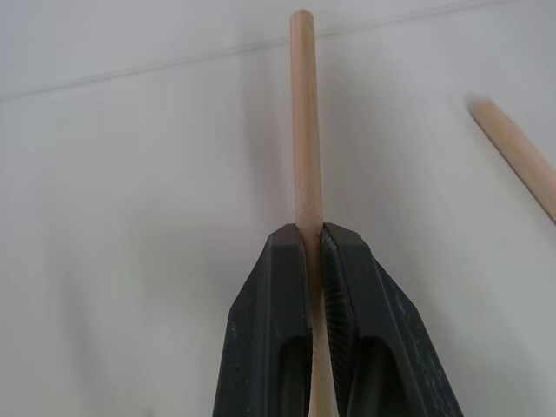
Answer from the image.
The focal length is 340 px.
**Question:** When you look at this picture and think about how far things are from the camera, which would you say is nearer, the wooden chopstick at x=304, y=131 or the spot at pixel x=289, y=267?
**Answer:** spot at pixel x=289, y=267

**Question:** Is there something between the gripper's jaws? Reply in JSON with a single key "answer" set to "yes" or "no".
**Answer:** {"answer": "yes"}

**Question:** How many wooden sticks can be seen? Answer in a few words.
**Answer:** Two sticks

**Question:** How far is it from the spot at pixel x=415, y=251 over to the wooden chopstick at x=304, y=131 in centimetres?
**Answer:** 6.5

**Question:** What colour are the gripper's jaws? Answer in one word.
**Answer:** Black

